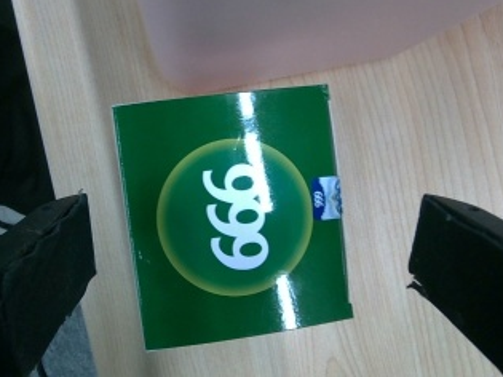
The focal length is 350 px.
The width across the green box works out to 0.075 meters.
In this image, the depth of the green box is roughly 0.121 meters.
